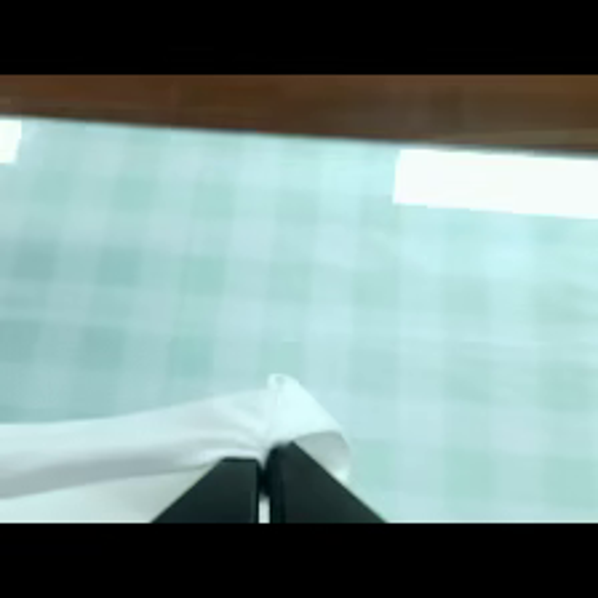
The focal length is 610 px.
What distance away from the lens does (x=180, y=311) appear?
561 millimetres

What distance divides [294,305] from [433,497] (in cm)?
20.3

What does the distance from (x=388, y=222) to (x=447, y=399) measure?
0.18 metres

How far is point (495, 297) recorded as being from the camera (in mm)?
557

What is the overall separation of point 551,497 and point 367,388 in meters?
0.17

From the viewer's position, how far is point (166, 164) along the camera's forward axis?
615 millimetres

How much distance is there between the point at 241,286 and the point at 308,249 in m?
0.07

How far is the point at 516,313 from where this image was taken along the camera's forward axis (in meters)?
0.55

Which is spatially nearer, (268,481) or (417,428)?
(268,481)

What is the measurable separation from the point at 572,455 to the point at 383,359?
0.565 ft

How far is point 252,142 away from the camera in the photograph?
0.62 meters

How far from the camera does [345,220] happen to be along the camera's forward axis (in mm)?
589

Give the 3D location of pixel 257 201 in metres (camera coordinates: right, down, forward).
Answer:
(-0.002, -0.128, 0.598)

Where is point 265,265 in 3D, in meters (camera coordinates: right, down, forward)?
(0.006, -0.063, 0.575)

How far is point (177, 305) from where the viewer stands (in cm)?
56.3

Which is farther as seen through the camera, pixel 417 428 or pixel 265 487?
pixel 417 428

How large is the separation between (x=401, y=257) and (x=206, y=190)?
20.0 cm

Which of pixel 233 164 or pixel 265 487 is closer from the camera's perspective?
pixel 265 487

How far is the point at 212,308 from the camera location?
56.1 centimetres

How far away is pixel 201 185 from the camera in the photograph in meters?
0.60

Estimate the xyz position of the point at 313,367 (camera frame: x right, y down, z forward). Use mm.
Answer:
(48, 31, 539)
